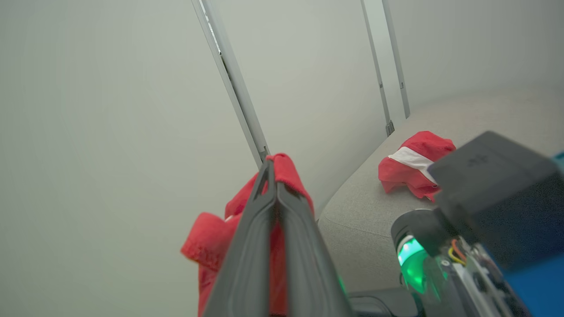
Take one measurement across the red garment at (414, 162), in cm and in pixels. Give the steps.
Physical size ≈ 12.3 cm
Edges: (406, 185), (427, 131)
Size in the image = sqrt((427 - 406)^2 + (185 - 131)^2) = 58 px
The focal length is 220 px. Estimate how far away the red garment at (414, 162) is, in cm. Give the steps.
Distance = focal length * physical size / size in the image = 220 * 12.3 / 58 = 46.7 cm
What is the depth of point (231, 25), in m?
0.690
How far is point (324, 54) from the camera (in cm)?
104.0
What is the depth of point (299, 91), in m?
0.918
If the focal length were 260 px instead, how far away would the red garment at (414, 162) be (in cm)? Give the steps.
Distance = focal length * physical size / size in the image = 260 * 12.3 / 58 = 55.1 cm
